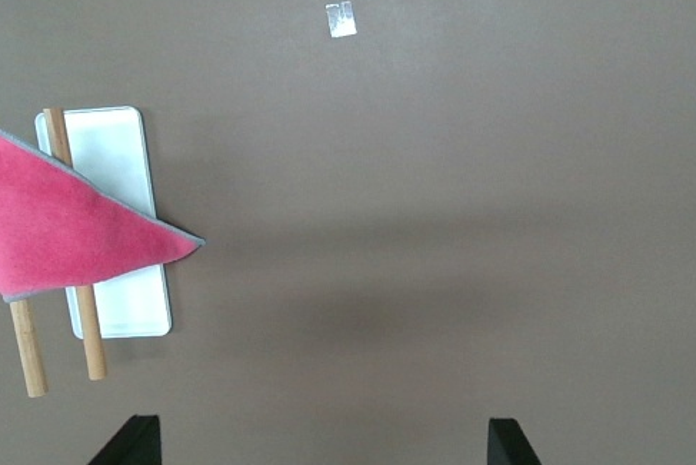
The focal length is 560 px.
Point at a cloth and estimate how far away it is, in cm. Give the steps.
Position in the image: (47, 231)
Edges: (22, 297), (86, 181)
Span in the image = sqrt((86 - 22)^2 + (297 - 181)^2) = 132 px
Physical span: about 10.7 cm
Distance from the camera = focal length * physical span / span in the image = 560 * 10.7 / 132 = 45.4 cm
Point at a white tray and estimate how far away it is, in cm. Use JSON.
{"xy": [105, 135], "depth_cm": 55.3}
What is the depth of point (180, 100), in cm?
54.8
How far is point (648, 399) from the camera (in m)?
0.591
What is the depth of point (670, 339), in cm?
57.6
